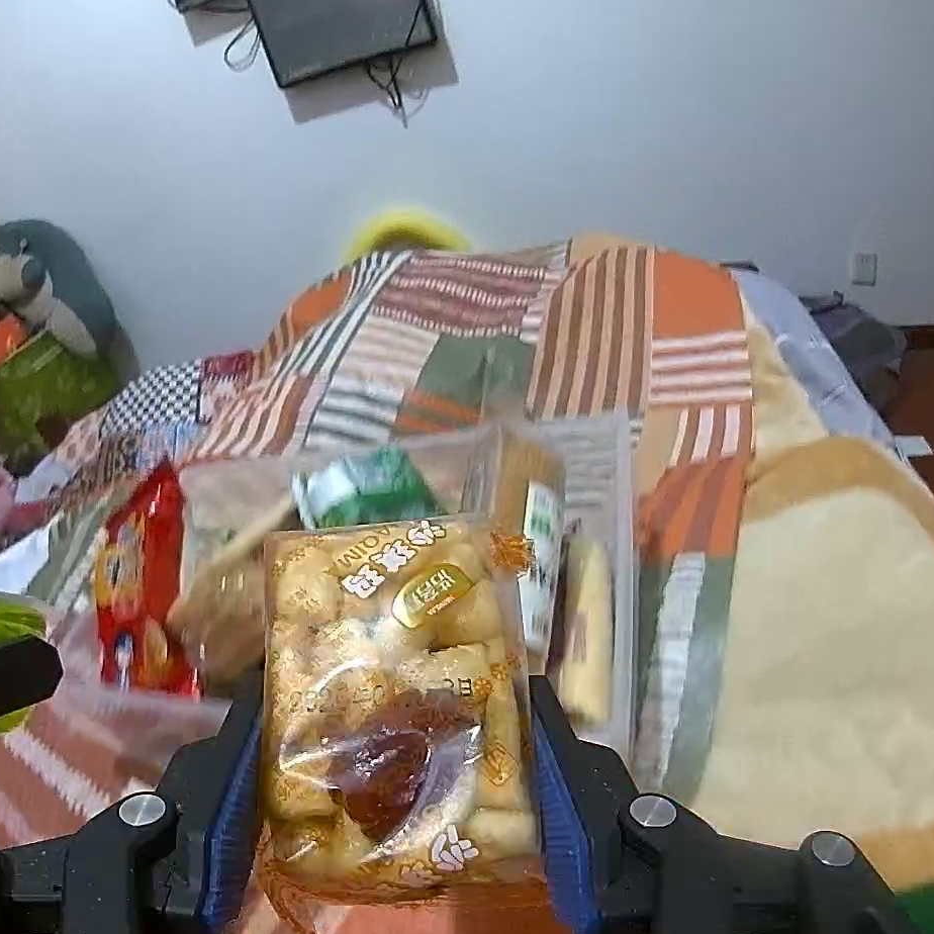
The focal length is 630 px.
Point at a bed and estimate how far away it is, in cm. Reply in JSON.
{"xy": [865, 578], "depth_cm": 21.7}
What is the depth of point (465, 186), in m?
1.362
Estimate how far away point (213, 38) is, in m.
1.147
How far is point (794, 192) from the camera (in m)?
1.168
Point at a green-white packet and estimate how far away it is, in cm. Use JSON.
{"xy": [368, 487], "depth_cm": 24.3}
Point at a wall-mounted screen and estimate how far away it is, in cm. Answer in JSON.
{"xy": [348, 13], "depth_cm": 103.1}
